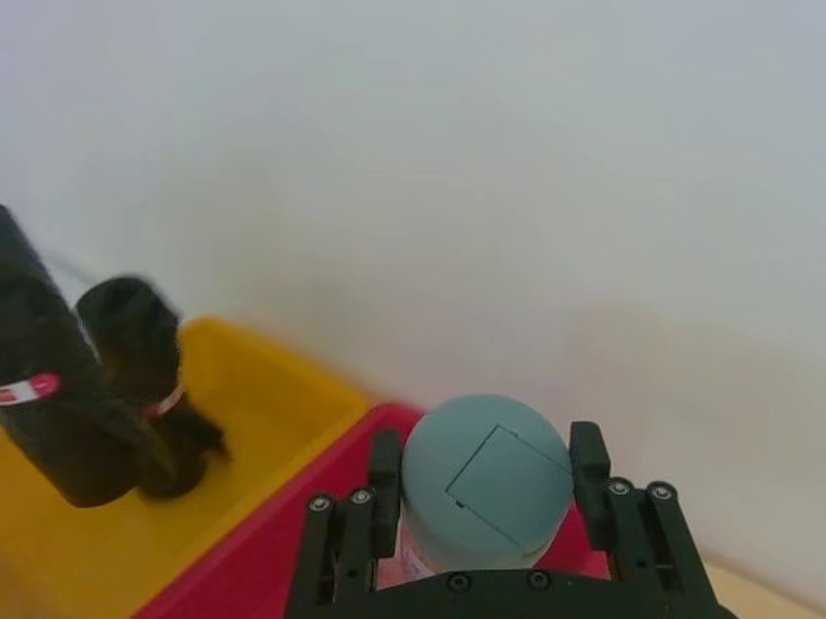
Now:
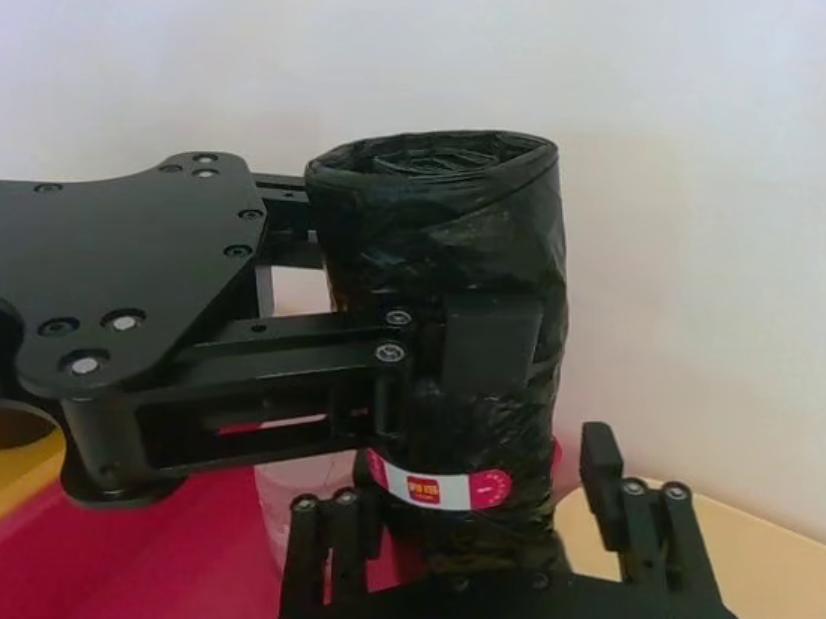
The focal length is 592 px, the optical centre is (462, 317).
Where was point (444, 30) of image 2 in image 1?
[534, 197]
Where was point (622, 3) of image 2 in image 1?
[680, 196]
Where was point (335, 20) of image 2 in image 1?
[443, 179]
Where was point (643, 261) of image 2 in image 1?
[695, 385]
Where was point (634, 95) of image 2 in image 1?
[689, 261]
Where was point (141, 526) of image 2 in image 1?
[273, 576]
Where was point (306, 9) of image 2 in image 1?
[420, 168]
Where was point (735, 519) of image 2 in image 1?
[773, 604]
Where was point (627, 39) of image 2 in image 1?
[683, 221]
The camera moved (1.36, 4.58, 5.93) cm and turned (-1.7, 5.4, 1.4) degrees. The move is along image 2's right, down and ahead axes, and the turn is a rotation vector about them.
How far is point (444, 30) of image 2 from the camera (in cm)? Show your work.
In image 1: (534, 197)
Lens distortion: small
Without the rotation = (534, 197) rotated by (1.7, -5.4, -1.4) degrees = (475, 178)
Parallax in y = 178 - 30 = 148 px
Pixels from centre = 178 - 317 = -139 px
Depth = (focal length * move down - pixels from centre * move ahead) / parallax = (592 * 4.58 - (-139) * 5.93) / 148 = (2711.36 - (-824.27)) / 148 = 3535.63 / 148 = 23.9 cm
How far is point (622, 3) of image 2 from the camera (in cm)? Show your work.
In image 1: (680, 196)
Lens distortion: small
Without the rotation = (680, 196) rotated by (1.7, -5.4, -1.4) degrees = (617, 177)
Parallax in y = 177 - 3 = 174 px
Pixels from centre = 177 - 317 = -140 px
Depth = (focal length * move down - pixels from centre * move ahead) / parallax = (592 * 4.58 - (-140) * 5.93) / 174 = (2711.36 - (-830.2)) / 174 = 3541.56 / 174 = 20.4 cm
